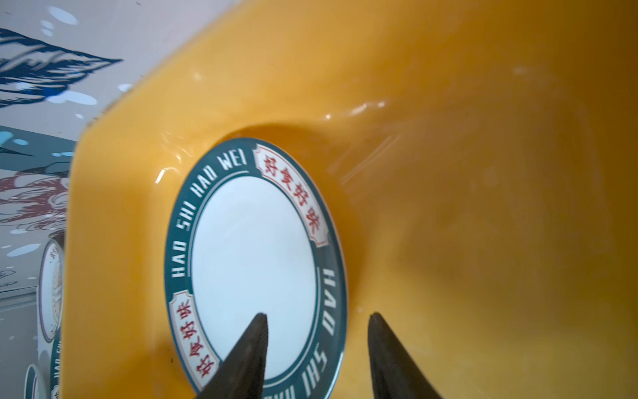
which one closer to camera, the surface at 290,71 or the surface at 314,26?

surface at 314,26

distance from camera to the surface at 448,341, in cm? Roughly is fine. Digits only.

10

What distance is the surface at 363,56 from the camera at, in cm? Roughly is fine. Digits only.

10

